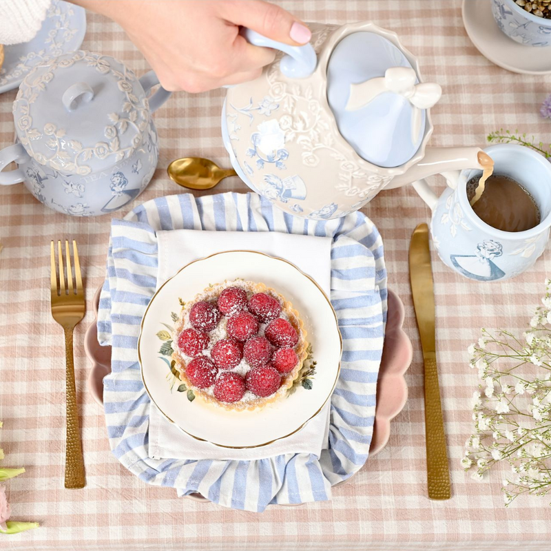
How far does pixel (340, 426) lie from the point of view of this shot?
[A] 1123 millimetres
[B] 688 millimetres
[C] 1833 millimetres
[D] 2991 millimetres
B
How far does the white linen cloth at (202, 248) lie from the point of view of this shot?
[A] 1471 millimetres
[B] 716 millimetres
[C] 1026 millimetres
B
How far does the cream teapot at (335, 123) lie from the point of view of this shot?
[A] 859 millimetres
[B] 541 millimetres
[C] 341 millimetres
B
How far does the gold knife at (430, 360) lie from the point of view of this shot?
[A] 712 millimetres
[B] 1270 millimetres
A
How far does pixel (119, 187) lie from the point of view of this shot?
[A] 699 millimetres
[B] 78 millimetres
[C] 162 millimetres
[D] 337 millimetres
A
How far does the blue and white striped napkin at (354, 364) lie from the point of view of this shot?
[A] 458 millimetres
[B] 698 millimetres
B
